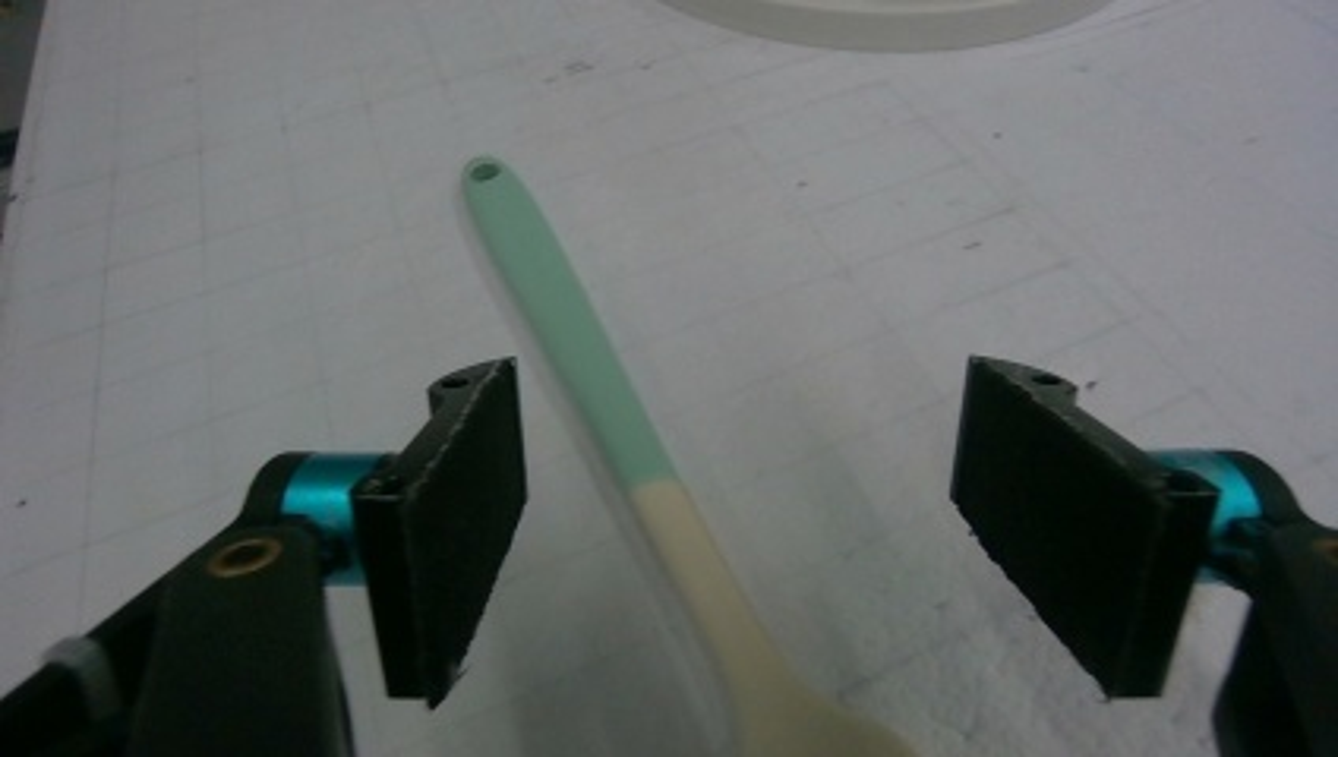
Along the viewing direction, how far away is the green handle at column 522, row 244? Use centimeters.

17 cm.

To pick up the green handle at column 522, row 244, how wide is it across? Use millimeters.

14 mm.

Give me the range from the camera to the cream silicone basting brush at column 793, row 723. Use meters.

0.11 m.

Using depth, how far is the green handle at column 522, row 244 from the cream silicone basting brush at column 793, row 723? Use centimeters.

12 cm.

